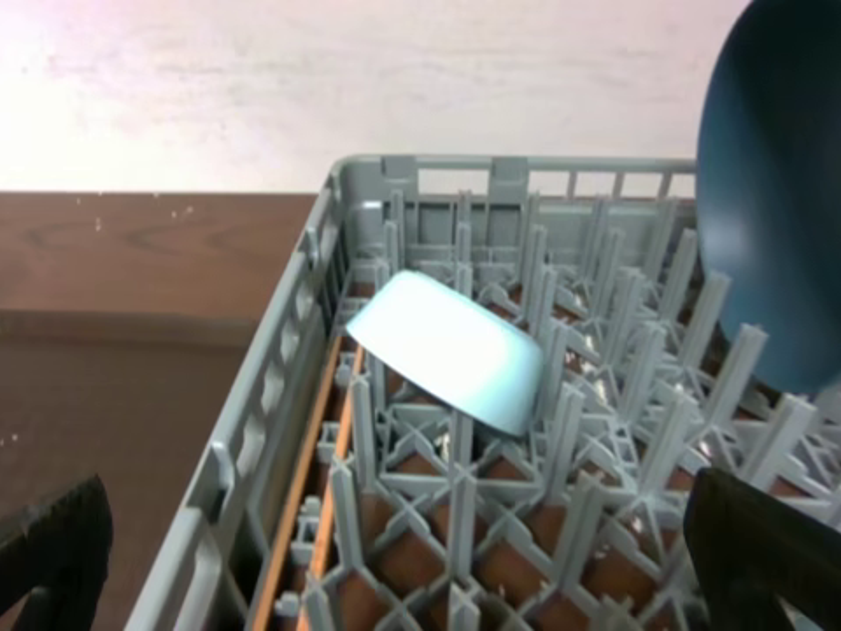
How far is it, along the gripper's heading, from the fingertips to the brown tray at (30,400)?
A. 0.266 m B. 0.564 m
A
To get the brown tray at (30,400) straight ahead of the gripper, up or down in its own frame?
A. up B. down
B
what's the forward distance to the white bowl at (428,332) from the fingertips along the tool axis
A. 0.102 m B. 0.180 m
B
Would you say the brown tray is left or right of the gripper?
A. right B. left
B
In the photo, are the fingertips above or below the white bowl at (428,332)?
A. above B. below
B
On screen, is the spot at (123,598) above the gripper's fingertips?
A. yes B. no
B
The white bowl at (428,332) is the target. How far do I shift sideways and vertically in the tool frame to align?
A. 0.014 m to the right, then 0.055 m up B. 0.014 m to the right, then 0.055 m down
B
